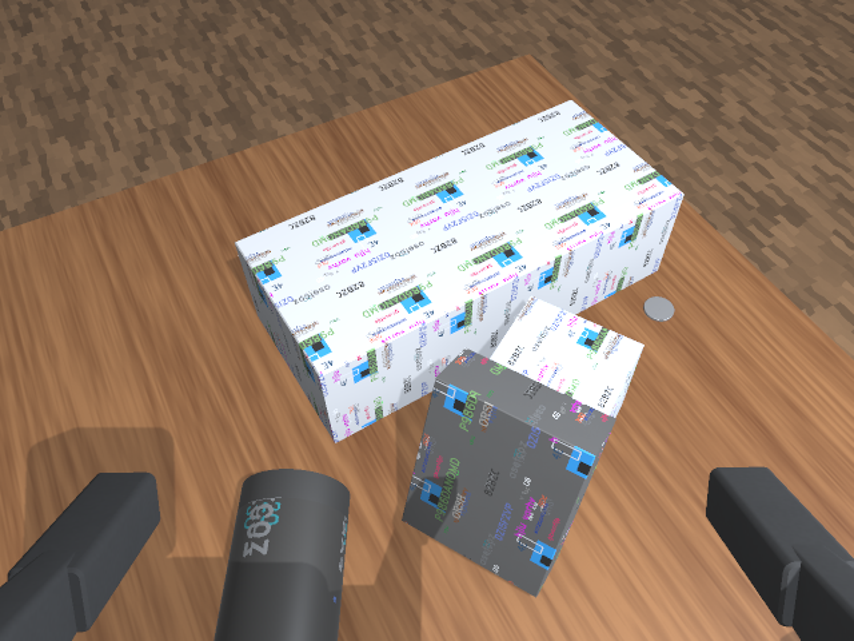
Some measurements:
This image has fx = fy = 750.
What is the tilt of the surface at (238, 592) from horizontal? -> ~34°.
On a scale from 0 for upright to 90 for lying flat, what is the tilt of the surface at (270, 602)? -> ~88°.
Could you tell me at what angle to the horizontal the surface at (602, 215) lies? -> ~0°.
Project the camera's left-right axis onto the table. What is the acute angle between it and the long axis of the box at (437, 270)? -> ~32°.
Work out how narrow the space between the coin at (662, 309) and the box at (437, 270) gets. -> ~1.6 cm.
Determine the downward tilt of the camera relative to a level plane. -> ~53°.
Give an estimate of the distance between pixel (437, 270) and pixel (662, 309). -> ~16.5 cm.
